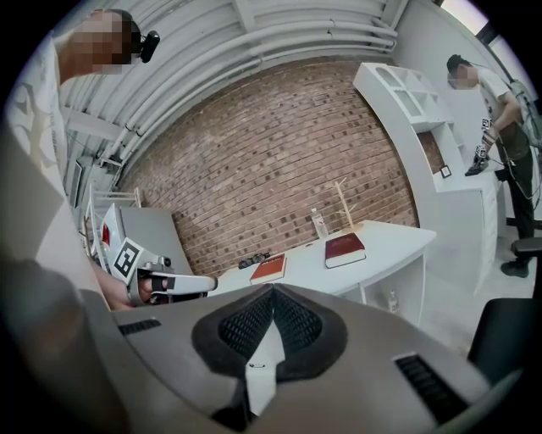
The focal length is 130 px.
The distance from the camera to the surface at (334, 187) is 90.2 centimetres.
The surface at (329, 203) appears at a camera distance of 91.5 centimetres.
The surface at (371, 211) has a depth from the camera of 86.8 centimetres.
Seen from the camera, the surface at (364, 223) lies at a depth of 78.6 centimetres.
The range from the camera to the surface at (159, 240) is 86.1 centimetres.
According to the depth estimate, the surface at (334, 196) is 90.7 centimetres from the camera.
